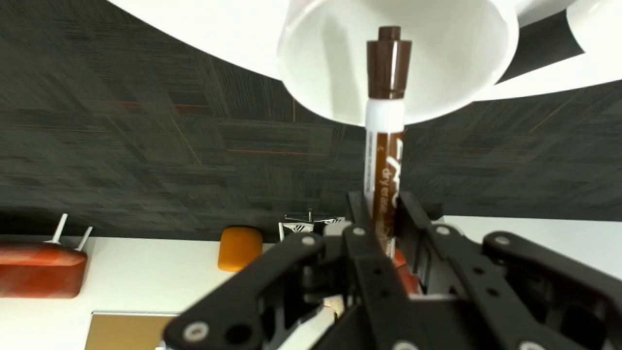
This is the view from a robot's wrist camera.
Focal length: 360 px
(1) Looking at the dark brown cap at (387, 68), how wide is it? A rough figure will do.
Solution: 18 millimeters.
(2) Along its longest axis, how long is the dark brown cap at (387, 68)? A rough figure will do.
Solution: 29 millimeters.
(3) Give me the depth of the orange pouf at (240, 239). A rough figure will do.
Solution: 4187 millimeters.
